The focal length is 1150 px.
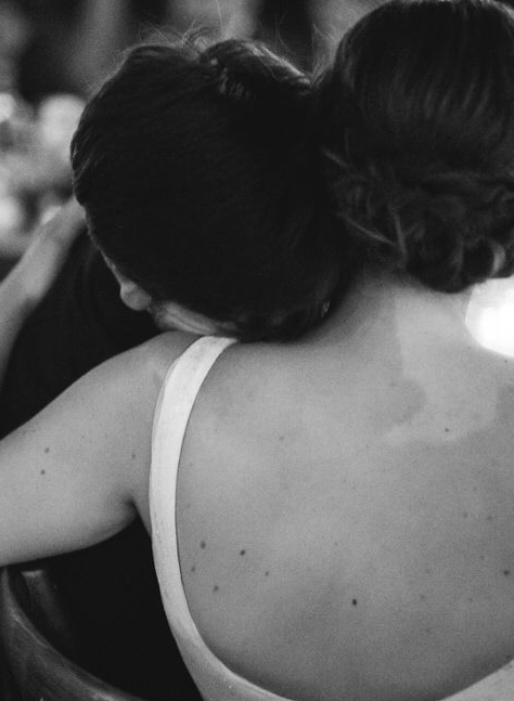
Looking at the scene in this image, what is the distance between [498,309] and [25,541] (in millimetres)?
1254

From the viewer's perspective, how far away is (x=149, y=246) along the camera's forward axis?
945mm

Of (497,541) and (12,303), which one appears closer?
(497,541)

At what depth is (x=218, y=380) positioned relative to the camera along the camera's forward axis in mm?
971

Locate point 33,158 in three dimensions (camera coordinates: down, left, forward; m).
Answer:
(-0.60, 0.69, 3.54)

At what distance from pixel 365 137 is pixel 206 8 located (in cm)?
418

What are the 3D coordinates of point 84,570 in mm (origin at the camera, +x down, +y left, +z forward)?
(209, 164, 1088)

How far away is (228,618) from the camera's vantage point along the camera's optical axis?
100cm

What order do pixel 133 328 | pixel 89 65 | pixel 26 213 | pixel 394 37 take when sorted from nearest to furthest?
pixel 394 37, pixel 133 328, pixel 26 213, pixel 89 65

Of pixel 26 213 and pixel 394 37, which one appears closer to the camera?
pixel 394 37

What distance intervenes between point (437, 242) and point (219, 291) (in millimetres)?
188

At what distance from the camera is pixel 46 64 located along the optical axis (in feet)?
18.7

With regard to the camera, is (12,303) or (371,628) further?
(12,303)

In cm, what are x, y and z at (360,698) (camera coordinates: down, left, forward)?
(31, -9, 102)

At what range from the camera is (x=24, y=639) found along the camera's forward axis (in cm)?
94

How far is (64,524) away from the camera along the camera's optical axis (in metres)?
1.00

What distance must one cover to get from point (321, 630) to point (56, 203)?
8.40 ft

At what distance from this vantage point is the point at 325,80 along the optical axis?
989mm

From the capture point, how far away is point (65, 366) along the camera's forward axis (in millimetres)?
1157

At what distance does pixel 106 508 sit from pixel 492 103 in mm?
469

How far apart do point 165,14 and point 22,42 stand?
8.38 ft

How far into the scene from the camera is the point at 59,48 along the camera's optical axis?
6222 millimetres

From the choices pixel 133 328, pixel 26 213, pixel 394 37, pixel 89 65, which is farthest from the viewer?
pixel 89 65
